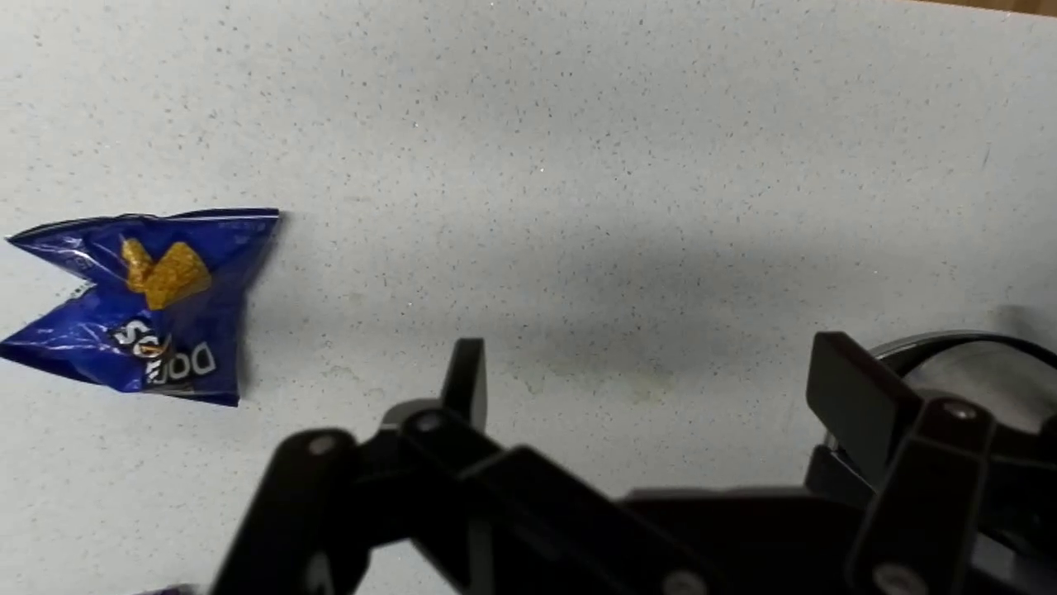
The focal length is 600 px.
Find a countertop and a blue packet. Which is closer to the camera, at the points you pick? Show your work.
Countertop: at (578, 164), depth ≈ 42.1 cm
Blue packet: at (191, 306), depth ≈ 37.3 cm
Depths: 37.3 < 42.1
Closer to the camera: blue packet
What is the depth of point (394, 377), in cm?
46.1
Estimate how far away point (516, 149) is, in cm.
41.2
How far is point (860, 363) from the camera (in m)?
0.135
